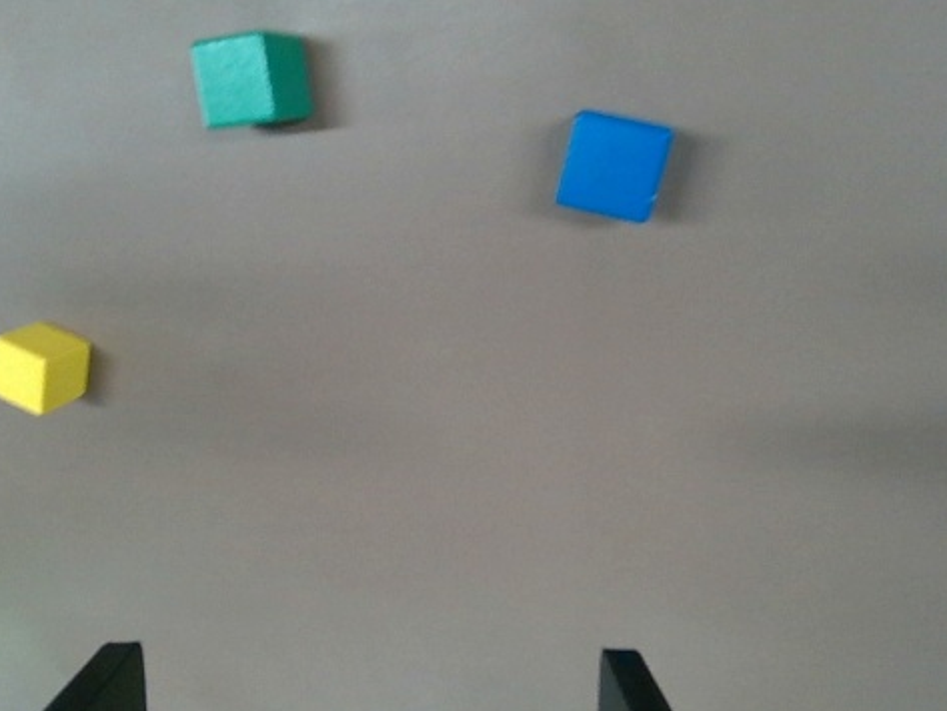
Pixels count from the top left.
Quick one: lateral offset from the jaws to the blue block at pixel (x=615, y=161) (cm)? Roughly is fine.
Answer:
11 cm to the right
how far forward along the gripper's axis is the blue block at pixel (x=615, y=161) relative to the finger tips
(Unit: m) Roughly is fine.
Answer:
~0.26 m
